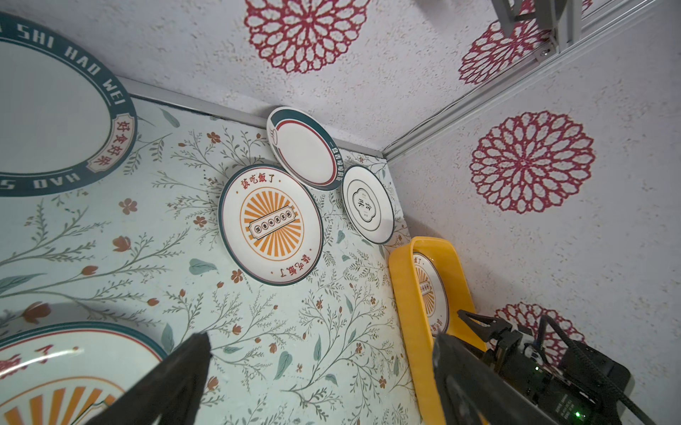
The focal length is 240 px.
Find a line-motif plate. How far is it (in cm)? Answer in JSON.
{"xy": [268, 216], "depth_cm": 37.0}
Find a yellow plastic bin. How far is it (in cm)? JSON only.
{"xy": [436, 248], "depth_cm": 61.4}
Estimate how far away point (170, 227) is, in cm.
28.3
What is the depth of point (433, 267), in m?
0.63
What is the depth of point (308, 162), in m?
0.47
